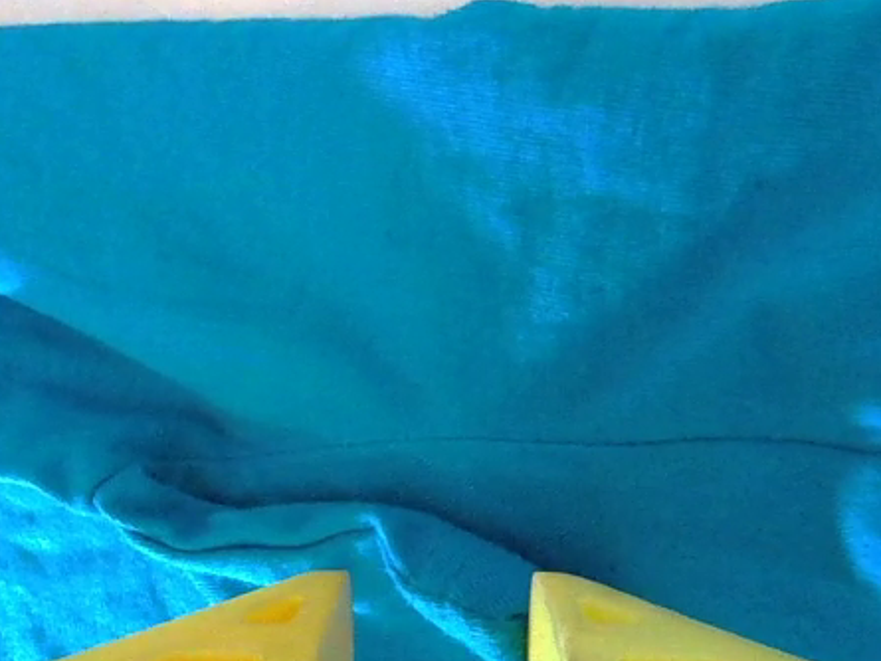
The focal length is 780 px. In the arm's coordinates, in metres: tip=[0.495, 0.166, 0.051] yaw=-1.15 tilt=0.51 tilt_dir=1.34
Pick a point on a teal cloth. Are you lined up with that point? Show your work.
Teal cloth: at (452, 252)
Where the gripper would land: (498, 541)
Gap right in the picture: about -0.009 m
Gap up in the picture: about 0.041 m
Picture right, in the arm's axes = (cos(yaw), sin(yaw)) = (cos(-1.15), sin(-1.15)) = (0.408, -0.913)
Picture up, in the arm's axes = (-sin(yaw), cos(yaw)) = (0.913, 0.408)
Move = gap right * picture right + gap up * picture up = -0.009 * (0.408, -0.913) + 0.041 * (0.913, 0.408) = (0.034, 0.025) m
Goal = tip + move = (0.495, 0.166) + (0.034, 0.025) = (0.529, 0.191) m
Distance to move = sqrt(0.034^2 + 0.025^2) = 0.042 m
Lined up (within 0.02 m)? 0.042 >= 0.02, so no
